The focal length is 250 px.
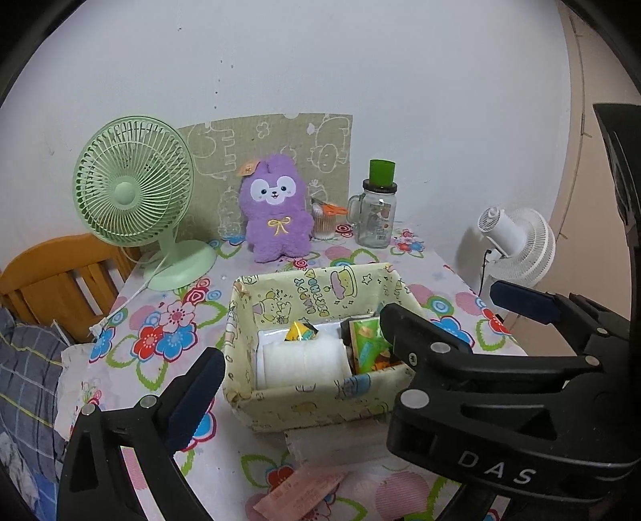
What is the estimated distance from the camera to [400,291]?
0.28 metres

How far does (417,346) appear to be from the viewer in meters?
0.08

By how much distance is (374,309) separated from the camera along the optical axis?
33.8cm

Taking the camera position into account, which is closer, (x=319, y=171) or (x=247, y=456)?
(x=247, y=456)

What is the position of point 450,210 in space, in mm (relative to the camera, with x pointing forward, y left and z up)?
(688, -405, 223)

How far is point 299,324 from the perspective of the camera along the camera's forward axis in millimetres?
278

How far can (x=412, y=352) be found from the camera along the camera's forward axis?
84 mm

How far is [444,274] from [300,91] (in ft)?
1.62

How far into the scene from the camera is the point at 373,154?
21.29 inches

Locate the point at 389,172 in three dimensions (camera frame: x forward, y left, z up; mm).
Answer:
(442, -131, 212)

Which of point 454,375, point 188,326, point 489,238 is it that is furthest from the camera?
point 489,238

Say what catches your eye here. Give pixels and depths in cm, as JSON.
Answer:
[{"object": "flower-print cloth", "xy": [168, 333], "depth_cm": 32.6}, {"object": "purple plush rabbit", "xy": [277, 213], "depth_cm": 45.0}, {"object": "green lid", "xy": [382, 174], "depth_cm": 44.4}, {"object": "green cartoon-print board", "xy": [224, 148], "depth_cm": 45.1}, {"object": "green tissue pack", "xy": [367, 345], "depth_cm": 23.2}, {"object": "mint green desk fan", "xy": [134, 188], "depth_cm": 25.3}]

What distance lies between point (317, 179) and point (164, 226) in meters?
0.36

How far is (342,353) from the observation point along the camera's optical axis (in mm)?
222

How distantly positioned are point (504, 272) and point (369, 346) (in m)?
0.65

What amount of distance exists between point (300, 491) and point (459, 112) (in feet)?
2.80

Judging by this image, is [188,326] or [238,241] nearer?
[188,326]

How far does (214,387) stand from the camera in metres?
0.10
